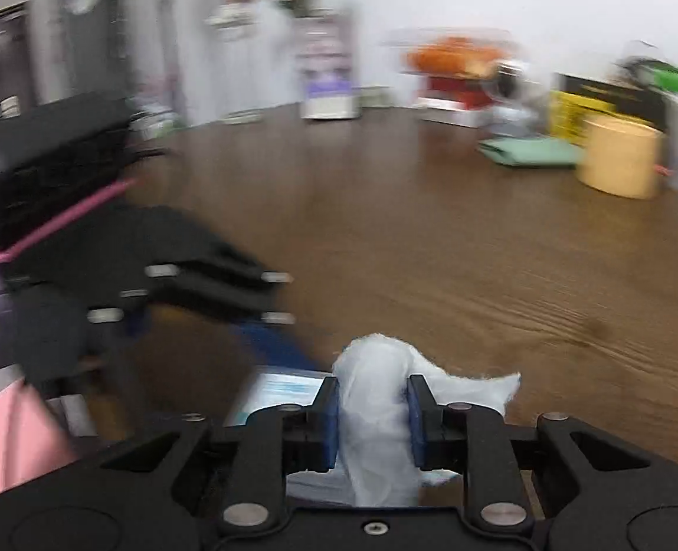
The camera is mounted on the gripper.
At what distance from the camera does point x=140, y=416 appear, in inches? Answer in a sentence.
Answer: Looking through the camera, point x=140, y=416 is about 5.9 in away.
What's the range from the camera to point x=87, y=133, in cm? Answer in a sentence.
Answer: From where the picture was taken, point x=87, y=133 is about 15.3 cm away.
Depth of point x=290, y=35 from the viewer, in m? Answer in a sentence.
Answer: The depth of point x=290, y=35 is 1.168 m.
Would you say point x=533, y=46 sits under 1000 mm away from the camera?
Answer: Yes
